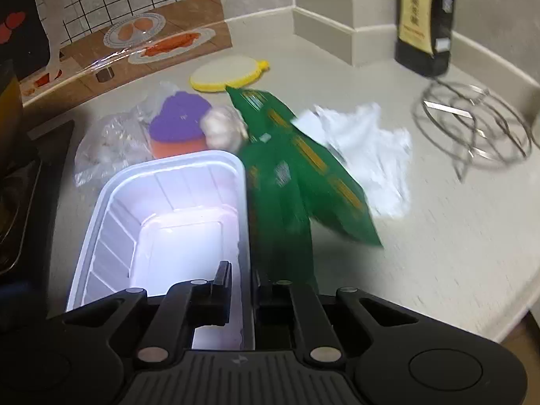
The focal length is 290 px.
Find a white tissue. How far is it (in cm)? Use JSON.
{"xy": [374, 155], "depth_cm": 26.3}
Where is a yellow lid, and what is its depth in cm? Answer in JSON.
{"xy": [235, 71], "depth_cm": 40.2}
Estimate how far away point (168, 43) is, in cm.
46.7
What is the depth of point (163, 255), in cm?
20.1
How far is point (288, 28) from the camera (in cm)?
50.6
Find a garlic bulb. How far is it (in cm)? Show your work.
Position in the image: (221, 124)
Opposite edges: (206, 136), (244, 122)
Size in the image = √((244 - 206)² + (136 - 122)²) = 40 px
Actual size ≈ 3.8 cm
Depth = focal length · actual size / size in the image = 290 · 3.8 / 40 = 27.6 cm
